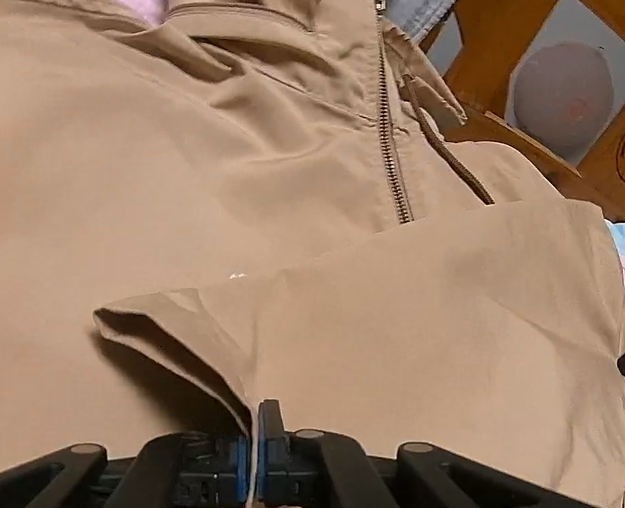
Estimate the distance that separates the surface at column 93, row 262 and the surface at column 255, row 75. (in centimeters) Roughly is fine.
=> 14cm
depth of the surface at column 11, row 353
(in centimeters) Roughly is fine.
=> 12cm
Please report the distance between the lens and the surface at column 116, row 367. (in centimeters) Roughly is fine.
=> 14cm
